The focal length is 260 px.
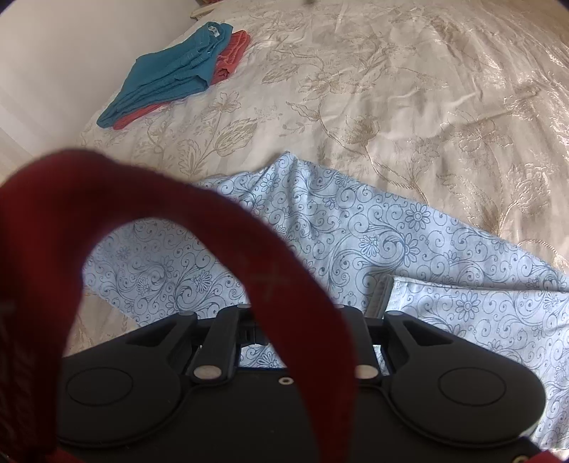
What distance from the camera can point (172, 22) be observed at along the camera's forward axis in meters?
1.117

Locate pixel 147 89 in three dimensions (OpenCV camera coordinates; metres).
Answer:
(-0.266, -0.274, 0.394)

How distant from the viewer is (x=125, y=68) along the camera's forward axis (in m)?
1.025

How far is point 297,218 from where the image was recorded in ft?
0.735

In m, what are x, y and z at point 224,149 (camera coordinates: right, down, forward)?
(-0.076, -0.100, 0.296)

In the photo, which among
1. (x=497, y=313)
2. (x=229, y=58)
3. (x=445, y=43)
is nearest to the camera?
(x=497, y=313)

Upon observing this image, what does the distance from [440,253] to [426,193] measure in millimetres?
55

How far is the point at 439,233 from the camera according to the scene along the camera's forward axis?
0.181 m

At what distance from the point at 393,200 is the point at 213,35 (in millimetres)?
502

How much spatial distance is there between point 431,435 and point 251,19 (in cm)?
76.6

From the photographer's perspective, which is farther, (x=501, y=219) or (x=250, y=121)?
(x=250, y=121)

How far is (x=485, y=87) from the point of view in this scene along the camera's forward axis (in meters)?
0.224

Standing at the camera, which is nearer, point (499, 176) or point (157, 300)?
point (499, 176)

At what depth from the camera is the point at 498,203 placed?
0.577 ft

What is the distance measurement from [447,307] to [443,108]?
0.691ft

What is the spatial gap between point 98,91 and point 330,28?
125.5 centimetres

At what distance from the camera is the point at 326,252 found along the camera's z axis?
8.01 inches

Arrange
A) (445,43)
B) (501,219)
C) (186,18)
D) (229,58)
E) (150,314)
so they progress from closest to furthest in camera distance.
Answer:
1. (501,219)
2. (150,314)
3. (445,43)
4. (229,58)
5. (186,18)

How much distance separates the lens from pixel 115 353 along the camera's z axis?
5.6cm

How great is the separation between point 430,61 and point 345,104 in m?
0.159

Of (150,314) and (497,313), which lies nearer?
(497,313)

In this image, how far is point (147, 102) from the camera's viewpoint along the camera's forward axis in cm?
41.5

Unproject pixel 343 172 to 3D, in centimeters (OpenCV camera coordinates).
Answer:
(5.1, -5.7, 23.6)
